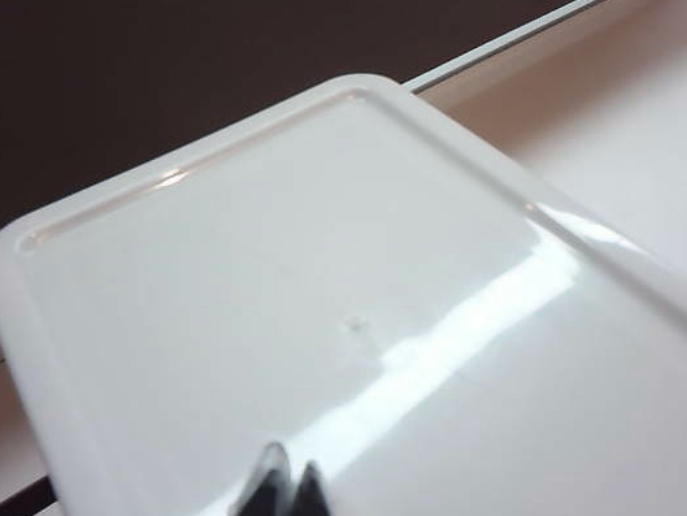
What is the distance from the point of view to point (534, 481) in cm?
11.2

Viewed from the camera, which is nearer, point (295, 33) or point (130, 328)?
point (130, 328)

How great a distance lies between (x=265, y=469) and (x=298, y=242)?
5.4cm

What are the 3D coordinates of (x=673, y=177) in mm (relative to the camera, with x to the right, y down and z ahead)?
(207, -51, 371)

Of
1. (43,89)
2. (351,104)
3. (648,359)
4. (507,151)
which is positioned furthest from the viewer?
(507,151)

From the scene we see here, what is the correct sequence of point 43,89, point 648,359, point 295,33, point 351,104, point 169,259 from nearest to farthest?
point 648,359 < point 169,259 < point 351,104 < point 43,89 < point 295,33

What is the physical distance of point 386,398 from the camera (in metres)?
0.123

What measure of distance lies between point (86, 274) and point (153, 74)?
0.604 feet

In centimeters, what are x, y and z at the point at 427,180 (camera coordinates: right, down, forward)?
(2.2, -2.0, 15.3)

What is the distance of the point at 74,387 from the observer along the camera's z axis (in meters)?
0.120

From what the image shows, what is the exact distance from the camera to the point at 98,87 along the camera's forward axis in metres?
0.282

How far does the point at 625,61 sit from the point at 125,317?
45.4 centimetres

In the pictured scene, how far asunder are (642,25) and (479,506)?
0.503m

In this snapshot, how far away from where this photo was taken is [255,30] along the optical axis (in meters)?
0.312

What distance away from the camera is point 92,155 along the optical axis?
305 mm

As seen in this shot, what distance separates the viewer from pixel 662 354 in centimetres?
11.9

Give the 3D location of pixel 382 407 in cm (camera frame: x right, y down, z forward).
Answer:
(0.8, 3.1, 12.1)

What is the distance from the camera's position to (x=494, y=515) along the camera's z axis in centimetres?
10.8

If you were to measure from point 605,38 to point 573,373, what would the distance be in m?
0.445

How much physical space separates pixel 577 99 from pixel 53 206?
1.258 ft

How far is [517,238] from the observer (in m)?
0.138

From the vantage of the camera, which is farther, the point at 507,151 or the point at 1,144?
the point at 507,151

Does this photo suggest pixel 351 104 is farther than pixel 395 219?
Yes
